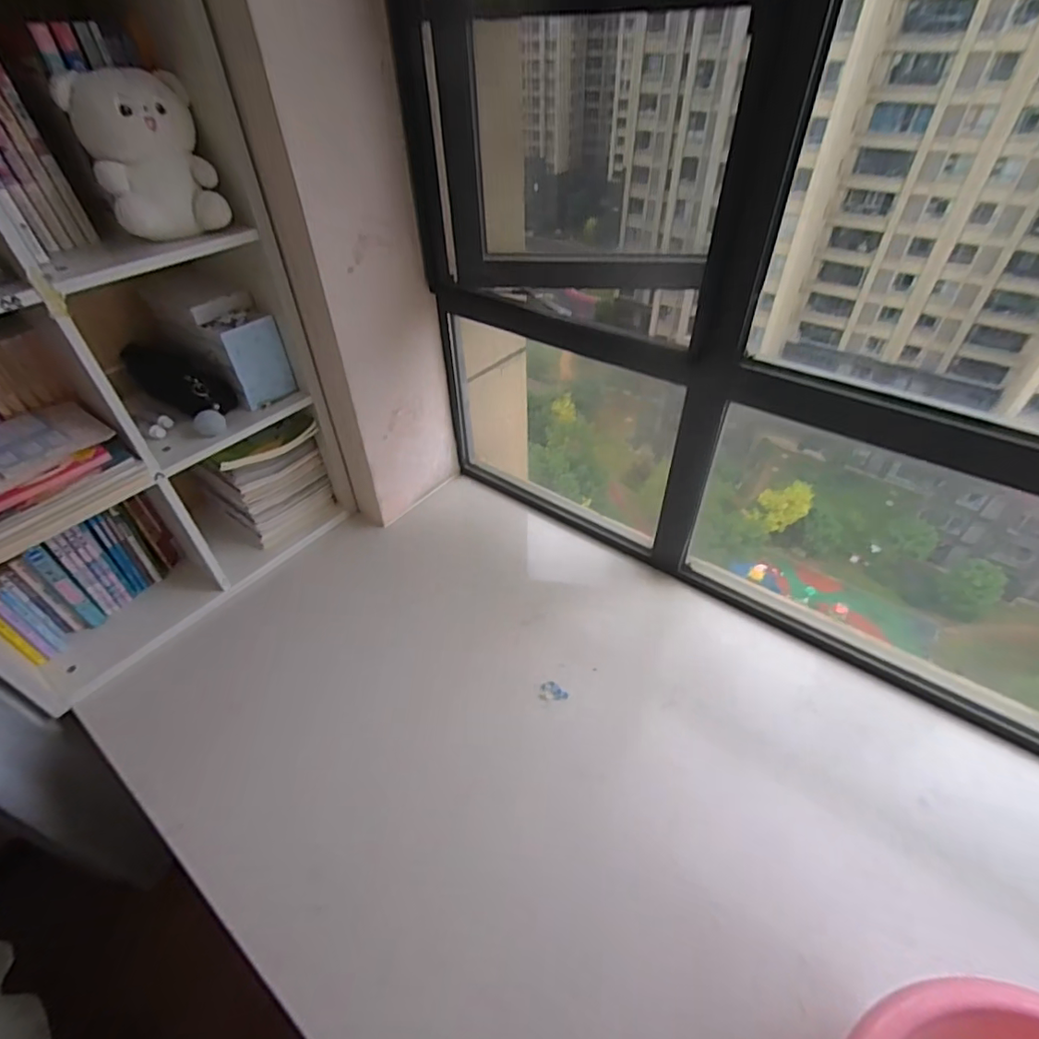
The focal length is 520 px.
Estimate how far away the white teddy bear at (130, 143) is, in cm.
74.3
